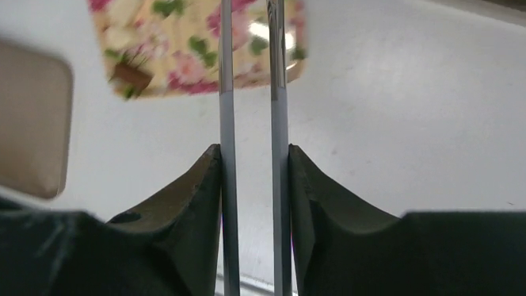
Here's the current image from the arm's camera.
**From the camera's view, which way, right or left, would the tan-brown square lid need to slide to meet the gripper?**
right

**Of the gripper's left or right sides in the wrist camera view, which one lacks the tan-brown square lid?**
right

